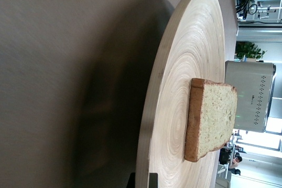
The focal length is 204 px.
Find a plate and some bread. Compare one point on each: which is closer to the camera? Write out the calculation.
Plate: pixel (182, 59), depth ≈ 21.7 cm
Bread: pixel (210, 118), depth ≈ 28.8 cm
Depths: 21.7 < 28.8
Answer: plate
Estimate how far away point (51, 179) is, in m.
0.108
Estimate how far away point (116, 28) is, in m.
0.143
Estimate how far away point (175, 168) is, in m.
0.245
